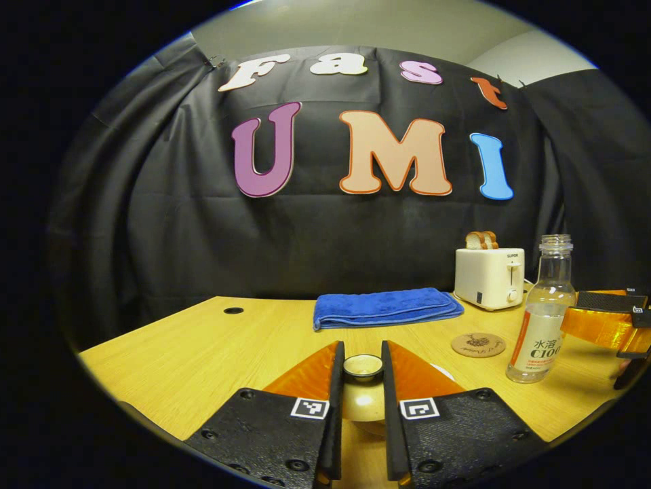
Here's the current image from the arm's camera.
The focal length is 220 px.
Question: If I'm looking through this camera, how far away is the spot at [504, 308] (m)? Number only.
Answer: 0.354

Question: In this picture, how far from the camera is the spot at [445, 255] (m)? Number only.
Answer: 0.566

Question: Give me the depth of the spot at [223, 229]. (Unit: m) Number only.
Answer: 0.641

Question: What's the distance from my viewpoint to the spot at [230, 132] (m)? Number only.
Answer: 0.627

